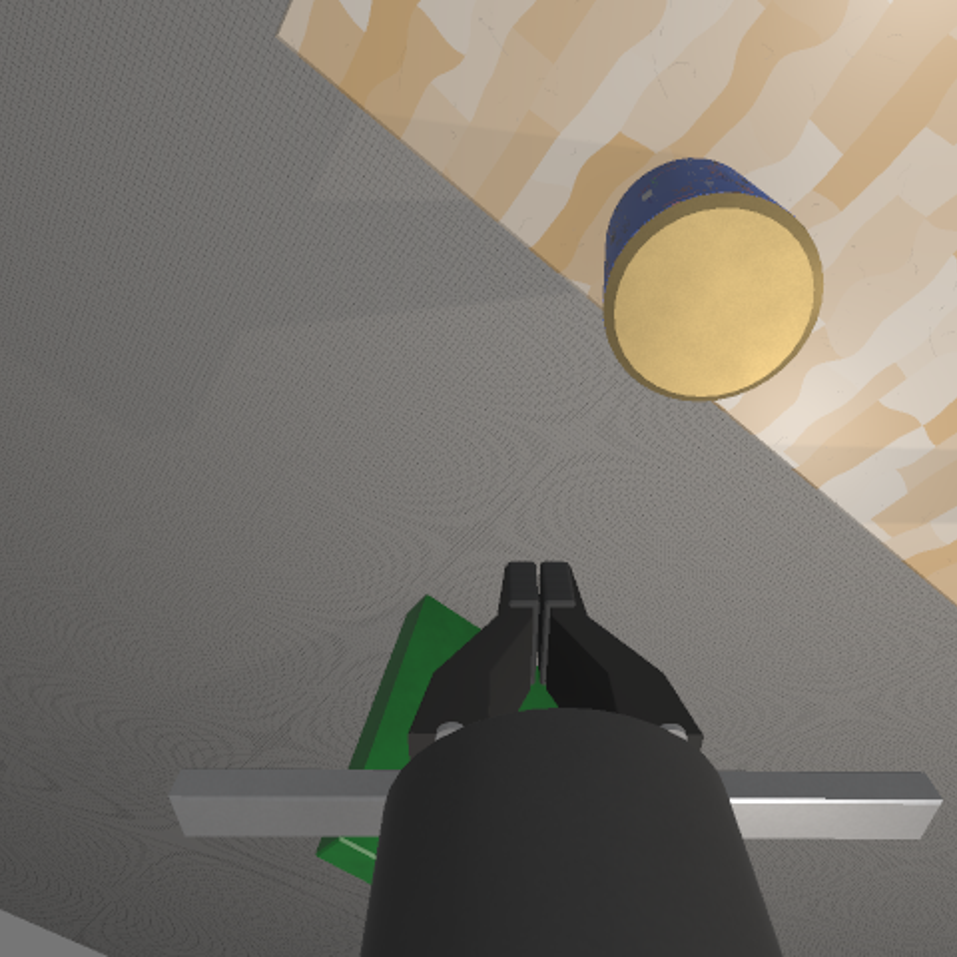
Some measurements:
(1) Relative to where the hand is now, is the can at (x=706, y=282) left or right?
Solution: right
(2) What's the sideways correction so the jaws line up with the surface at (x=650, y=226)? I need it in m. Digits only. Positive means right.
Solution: 0.04
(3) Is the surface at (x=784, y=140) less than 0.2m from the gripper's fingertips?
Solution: No.
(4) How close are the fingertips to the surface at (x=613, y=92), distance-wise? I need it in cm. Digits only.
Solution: 24
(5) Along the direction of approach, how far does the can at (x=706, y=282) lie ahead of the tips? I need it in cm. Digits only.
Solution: 10
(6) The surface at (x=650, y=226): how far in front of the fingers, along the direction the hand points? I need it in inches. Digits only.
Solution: 4
